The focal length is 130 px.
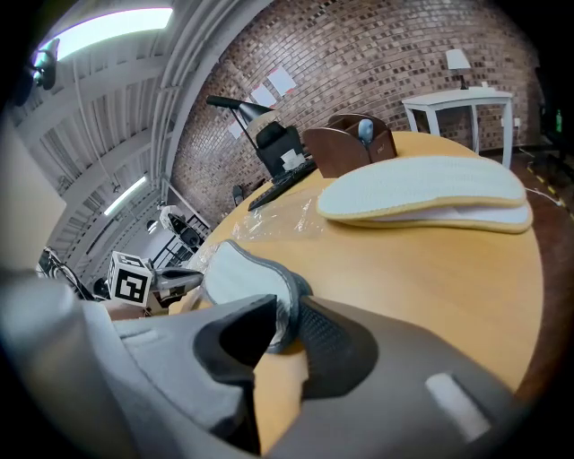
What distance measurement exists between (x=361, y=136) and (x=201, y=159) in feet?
10.11

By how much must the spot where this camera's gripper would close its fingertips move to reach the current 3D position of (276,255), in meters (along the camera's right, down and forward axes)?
(-0.012, -0.010, 0.106)

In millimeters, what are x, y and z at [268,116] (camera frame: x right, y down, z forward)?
(-88, -485, 488)

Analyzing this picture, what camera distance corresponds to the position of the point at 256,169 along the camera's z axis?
205.7 centimetres

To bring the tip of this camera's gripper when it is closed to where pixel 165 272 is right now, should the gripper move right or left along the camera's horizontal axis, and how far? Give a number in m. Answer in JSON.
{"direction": "left", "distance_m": 0.264}

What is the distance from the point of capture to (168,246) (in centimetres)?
330.2

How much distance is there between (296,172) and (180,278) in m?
0.43

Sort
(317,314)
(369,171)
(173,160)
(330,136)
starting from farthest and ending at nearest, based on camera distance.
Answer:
(173,160), (330,136), (369,171), (317,314)

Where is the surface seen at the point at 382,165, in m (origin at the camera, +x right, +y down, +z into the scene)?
(0.131, -0.088, 0.157)

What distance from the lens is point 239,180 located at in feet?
7.77

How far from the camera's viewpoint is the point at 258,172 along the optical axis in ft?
6.86

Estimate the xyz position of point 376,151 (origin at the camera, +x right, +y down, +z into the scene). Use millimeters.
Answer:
(147, -129, 187)

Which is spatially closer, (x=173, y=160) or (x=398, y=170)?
(x=398, y=170)

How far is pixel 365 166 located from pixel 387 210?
9.9 cm

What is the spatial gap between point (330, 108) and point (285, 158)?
113.1 centimetres

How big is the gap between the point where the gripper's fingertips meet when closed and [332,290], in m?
0.05

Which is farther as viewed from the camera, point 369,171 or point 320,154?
point 320,154

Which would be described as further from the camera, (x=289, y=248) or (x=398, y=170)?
(x=289, y=248)

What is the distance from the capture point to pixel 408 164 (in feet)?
0.42

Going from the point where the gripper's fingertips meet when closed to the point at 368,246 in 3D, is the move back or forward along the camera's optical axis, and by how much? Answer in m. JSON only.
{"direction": "forward", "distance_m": 0.025}

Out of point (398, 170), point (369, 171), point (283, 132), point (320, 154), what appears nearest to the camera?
point (398, 170)

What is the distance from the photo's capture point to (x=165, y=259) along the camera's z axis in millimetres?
3217

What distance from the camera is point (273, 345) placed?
98 mm

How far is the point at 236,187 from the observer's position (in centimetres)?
240.5

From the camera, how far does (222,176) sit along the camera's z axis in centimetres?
243.1

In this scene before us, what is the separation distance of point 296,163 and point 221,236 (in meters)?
0.45

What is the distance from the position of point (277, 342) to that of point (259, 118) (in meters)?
0.68
